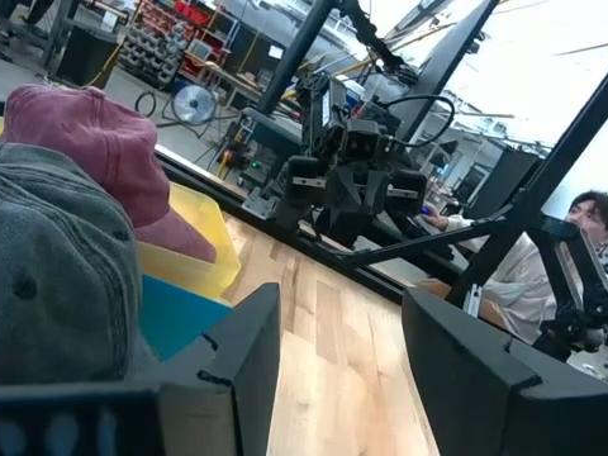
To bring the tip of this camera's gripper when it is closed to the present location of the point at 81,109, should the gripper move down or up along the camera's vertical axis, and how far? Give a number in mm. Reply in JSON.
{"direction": "up", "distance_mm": 108}

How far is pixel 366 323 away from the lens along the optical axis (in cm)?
45.2

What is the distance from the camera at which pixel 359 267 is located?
0.57 m

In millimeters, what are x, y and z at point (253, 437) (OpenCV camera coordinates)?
(-9, 38, 75)

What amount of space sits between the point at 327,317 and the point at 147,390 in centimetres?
39.4

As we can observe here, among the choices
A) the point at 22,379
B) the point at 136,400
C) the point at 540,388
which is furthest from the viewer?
the point at 22,379

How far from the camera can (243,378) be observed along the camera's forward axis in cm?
6.4

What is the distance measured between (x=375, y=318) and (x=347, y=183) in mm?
163

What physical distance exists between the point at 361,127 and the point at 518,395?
45.1 centimetres

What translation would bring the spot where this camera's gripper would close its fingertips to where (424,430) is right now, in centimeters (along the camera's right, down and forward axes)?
(9.2, 15.4, 23.8)

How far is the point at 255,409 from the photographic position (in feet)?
0.24

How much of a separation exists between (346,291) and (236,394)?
43.8 cm

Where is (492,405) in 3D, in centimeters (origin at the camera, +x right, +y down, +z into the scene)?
(3.0, 2.9, 6.5)

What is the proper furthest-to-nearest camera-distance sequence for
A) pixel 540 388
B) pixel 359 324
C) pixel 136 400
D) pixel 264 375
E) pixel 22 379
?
pixel 359 324 > pixel 22 379 > pixel 264 375 > pixel 540 388 > pixel 136 400

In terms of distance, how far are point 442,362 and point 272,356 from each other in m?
0.04

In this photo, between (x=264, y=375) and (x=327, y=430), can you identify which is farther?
(x=327, y=430)

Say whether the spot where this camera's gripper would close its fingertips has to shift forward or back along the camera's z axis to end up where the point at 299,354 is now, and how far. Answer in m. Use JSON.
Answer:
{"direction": "forward", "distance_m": 0.238}

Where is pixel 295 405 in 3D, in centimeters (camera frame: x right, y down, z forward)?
(-0.6, 13.0, 29.6)

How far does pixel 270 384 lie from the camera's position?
87 millimetres

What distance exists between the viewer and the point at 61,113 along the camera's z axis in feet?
0.97

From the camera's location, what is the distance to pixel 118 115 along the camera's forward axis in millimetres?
325

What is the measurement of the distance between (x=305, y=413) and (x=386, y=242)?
486 mm

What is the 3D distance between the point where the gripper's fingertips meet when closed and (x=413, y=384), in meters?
0.33

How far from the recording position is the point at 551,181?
26.07 inches

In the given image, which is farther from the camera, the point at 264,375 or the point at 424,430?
the point at 424,430

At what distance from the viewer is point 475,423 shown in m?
0.07
